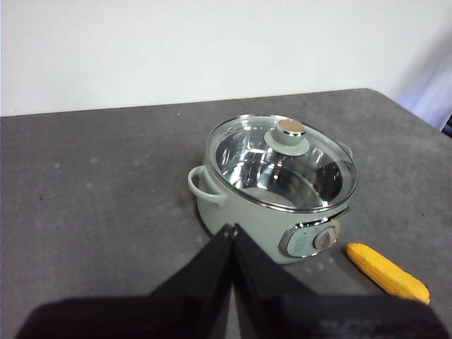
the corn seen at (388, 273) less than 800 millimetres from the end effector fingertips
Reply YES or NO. YES
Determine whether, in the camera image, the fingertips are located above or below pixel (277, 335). above
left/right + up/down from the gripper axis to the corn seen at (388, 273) right 236 millimetres and down 245 millimetres
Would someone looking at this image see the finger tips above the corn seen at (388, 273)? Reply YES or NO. YES
